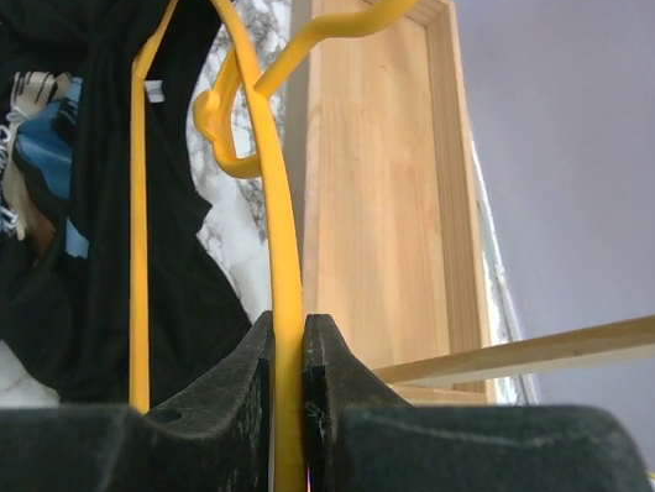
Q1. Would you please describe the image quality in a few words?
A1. Fairly well lit, slightly soft

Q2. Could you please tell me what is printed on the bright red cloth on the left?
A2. The cloth on the left is mostly black, not bright red, and has a colourful print on it.

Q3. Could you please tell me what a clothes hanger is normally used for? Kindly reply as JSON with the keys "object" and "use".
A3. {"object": "clothes hanger", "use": "hanging up clothes"}

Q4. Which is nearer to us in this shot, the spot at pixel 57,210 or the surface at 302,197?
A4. the spot at pixel 57,210

